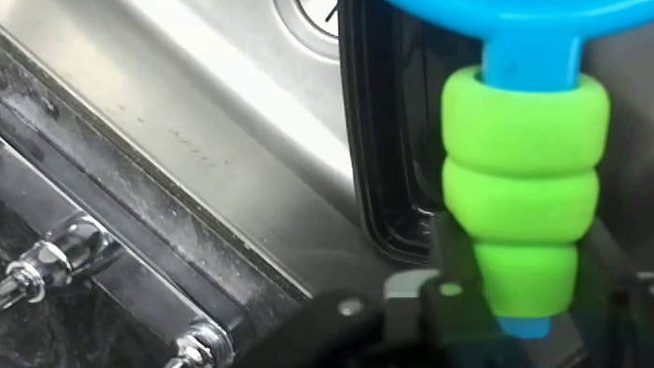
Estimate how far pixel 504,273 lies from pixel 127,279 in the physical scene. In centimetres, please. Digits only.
38
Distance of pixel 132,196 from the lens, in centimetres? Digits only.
47
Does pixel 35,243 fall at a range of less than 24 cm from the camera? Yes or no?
no
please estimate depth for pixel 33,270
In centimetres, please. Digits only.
44
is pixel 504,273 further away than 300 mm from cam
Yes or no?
no
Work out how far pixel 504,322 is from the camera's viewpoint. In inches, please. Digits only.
6
